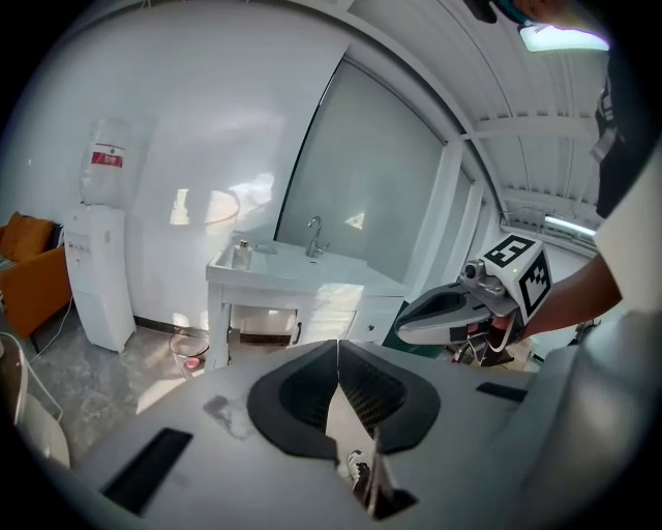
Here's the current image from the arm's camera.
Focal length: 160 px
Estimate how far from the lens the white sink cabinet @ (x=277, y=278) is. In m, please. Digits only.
0.504
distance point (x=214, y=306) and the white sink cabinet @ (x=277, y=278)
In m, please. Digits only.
0.254
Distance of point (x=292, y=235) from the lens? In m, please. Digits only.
1.103
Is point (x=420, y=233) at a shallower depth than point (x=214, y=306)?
no
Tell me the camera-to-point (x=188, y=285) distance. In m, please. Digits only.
0.763
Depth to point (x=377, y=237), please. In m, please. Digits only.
1.431
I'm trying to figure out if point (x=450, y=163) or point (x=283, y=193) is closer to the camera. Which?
point (x=283, y=193)
